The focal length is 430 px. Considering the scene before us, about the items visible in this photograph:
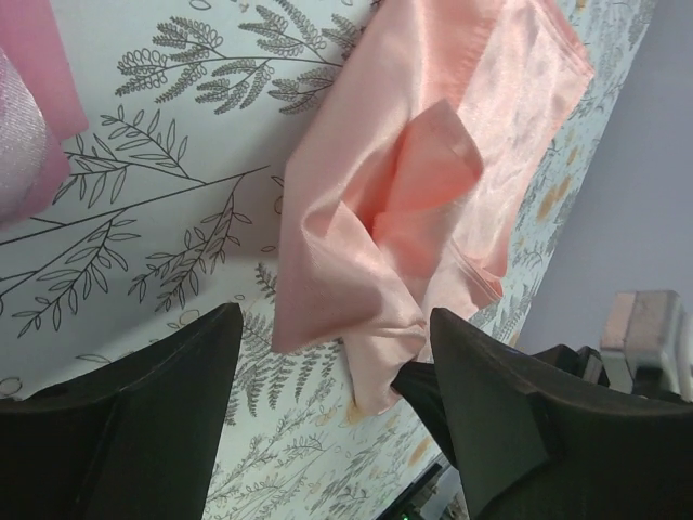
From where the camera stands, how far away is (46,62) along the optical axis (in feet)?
0.28

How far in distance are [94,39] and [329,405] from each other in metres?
0.23

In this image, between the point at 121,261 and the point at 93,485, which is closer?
the point at 93,485

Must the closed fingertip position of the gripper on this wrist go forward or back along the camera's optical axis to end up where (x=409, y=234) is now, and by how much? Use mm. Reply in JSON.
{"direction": "forward", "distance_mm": 36}

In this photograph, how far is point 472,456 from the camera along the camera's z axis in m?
0.11

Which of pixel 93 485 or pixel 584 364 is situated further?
pixel 584 364

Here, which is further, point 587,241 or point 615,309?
point 587,241

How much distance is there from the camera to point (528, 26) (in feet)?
0.82

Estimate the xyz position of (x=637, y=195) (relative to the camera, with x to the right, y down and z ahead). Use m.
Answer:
(0.359, -0.082, 0.504)

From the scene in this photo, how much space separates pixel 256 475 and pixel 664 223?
527 millimetres

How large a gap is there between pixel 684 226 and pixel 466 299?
1.109 feet

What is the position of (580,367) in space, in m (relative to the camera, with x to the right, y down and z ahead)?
(0.127, 0.054, 0.220)

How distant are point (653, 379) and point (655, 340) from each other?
15 mm

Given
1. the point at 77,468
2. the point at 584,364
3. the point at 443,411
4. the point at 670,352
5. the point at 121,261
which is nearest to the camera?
the point at 77,468

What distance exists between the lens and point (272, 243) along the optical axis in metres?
0.17

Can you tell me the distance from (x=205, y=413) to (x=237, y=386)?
0.08 metres

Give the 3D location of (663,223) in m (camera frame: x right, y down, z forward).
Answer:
(0.383, -0.047, 0.495)

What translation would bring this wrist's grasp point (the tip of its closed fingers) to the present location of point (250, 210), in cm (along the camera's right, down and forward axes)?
(-3.1, -3.8, 0.8)

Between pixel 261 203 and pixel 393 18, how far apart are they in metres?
0.09

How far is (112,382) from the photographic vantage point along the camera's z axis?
80mm

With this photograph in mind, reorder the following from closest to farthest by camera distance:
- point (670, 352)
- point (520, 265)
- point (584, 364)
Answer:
point (670, 352) → point (584, 364) → point (520, 265)

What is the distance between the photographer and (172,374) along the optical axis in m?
0.09

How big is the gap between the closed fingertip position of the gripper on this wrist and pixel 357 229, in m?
0.04

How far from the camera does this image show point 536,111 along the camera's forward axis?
0.31 m

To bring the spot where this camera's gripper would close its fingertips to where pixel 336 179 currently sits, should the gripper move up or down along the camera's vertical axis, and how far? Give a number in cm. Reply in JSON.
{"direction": "up", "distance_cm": 4.6}

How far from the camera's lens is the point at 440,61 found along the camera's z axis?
0.19 meters

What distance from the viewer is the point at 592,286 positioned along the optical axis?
1.841 feet
